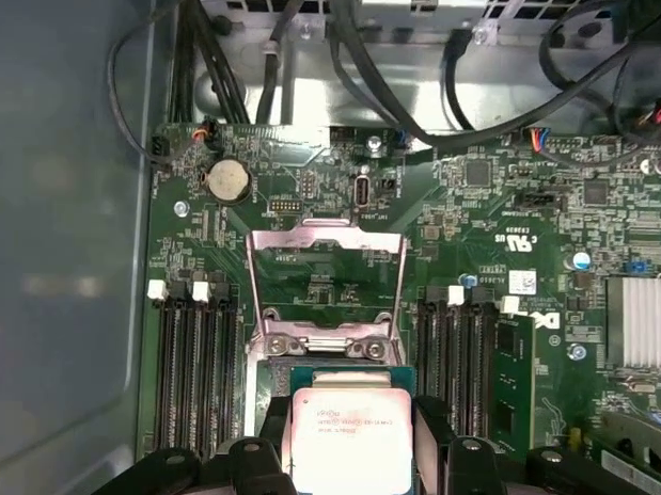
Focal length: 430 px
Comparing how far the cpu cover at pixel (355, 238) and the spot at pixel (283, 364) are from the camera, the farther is the spot at pixel (283, 364).
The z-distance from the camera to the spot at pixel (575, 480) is 4 inches.
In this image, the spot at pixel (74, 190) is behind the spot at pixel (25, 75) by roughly 1 inch.
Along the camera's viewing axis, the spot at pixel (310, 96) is 9 inches out.
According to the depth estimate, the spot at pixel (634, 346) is 8 inches from the camera.
